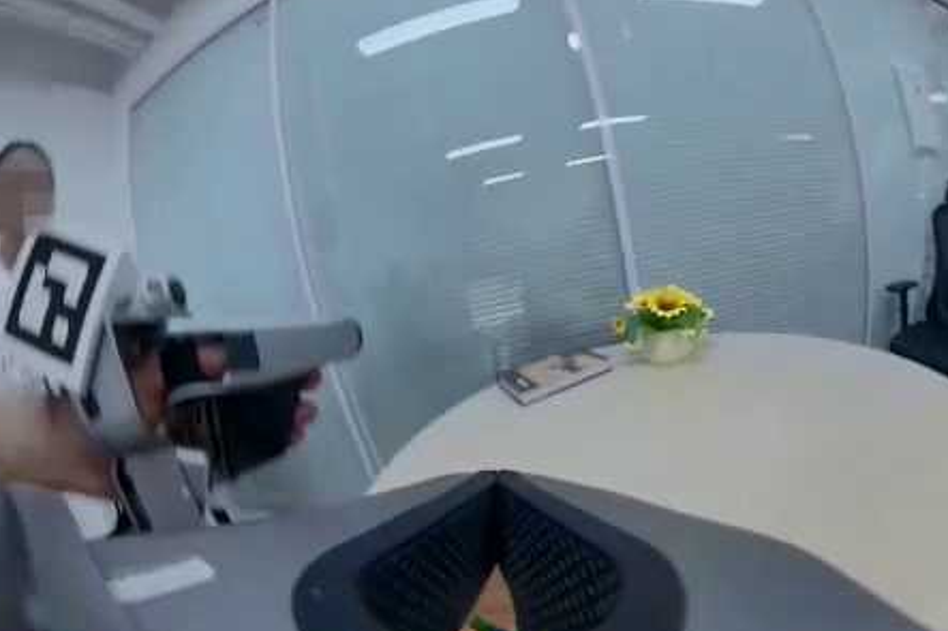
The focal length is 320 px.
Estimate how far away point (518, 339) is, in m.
1.056
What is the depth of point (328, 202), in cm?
100.5
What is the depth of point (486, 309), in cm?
104.4
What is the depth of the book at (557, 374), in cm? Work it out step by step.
Actual size ≈ 25.2 cm
Edge pixels: (504, 391), (606, 360)
Size in pixels = √((606 − 504)² + (391 − 360)²) = 107 px
Distance from the camera = focal length × actual size / size in pixels = 320 × 25.2 / 107 = 75.4 cm
